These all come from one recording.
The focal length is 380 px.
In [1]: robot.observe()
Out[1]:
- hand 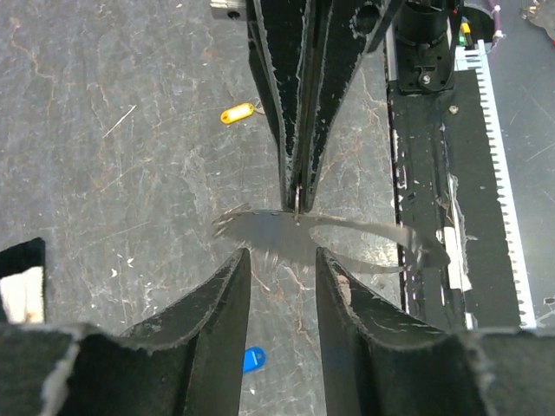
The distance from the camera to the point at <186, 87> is 56.4cm.
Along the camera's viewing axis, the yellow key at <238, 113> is 52.6cm out.
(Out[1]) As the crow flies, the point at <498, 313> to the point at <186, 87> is 50.1cm.
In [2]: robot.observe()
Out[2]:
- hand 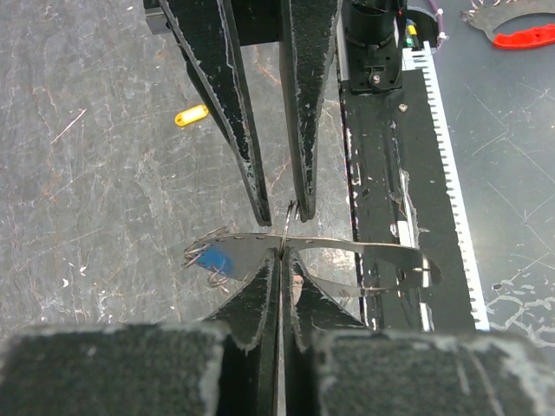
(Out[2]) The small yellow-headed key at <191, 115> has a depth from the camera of 52.2cm.
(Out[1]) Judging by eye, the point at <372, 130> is 48.3cm from the camera.
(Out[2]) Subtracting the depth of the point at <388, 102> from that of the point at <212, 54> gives -38.1cm.
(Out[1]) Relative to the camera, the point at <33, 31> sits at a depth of 67.3cm.
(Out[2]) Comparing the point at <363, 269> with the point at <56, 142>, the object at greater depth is the point at <56, 142>.
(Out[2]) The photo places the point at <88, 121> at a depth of 54.3cm.
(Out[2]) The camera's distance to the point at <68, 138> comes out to 53.7cm.
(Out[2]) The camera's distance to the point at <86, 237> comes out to 47.7cm.
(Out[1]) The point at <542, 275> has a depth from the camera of 38.5cm.
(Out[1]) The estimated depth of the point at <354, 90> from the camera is 50.9cm.
